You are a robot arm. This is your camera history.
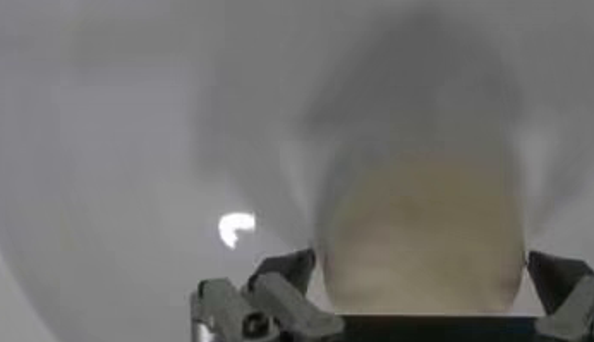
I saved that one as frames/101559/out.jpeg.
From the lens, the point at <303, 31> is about 230 mm away.
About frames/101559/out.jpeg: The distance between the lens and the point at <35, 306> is 249 mm.
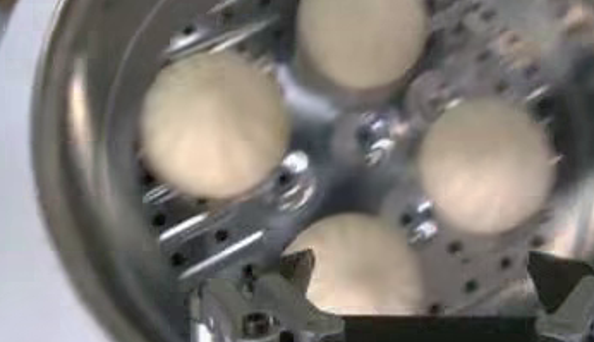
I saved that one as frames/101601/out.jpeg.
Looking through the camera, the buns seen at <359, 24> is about 297 mm away.
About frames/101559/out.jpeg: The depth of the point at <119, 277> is 247 mm.
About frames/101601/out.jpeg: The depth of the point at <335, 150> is 325 mm.
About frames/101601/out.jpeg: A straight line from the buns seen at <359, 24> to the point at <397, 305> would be 146 mm long.
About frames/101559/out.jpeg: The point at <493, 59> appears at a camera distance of 226 mm.
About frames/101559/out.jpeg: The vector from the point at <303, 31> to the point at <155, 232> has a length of 101 mm.
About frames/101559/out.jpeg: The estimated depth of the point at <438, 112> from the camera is 230 mm.
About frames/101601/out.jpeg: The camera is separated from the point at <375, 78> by 310 mm.
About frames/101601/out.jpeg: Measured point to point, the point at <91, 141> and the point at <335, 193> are 127 mm apart.
